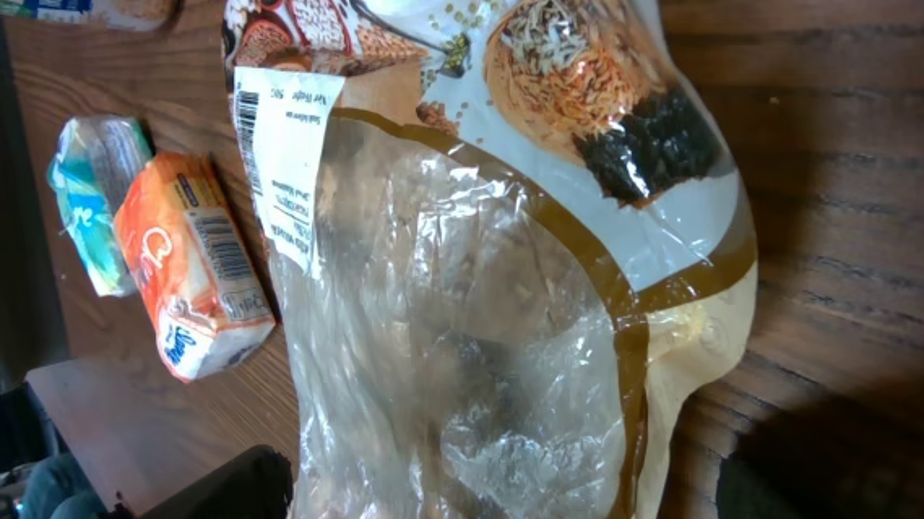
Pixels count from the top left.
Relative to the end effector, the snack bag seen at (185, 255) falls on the left.
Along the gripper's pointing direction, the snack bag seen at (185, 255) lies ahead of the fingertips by 9.7 cm.
